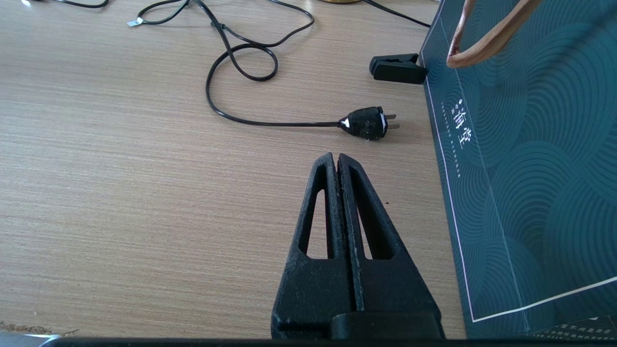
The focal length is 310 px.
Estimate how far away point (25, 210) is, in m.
0.217
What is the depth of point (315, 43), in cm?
31.1
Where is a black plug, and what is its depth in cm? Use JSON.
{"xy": [366, 122], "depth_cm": 24.2}
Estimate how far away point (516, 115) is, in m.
0.167
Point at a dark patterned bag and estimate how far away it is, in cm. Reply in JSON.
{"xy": [530, 169], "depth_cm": 15.5}
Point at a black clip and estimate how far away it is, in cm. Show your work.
Location: (397, 68)
Edges: (369, 68), (424, 68)
Span in the image = 424 - 369 = 55 px
Actual span ≈ 4.9 cm
Depth = focal length · actual span / span in the image = 310 · 4.9 / 55 = 27.6 cm
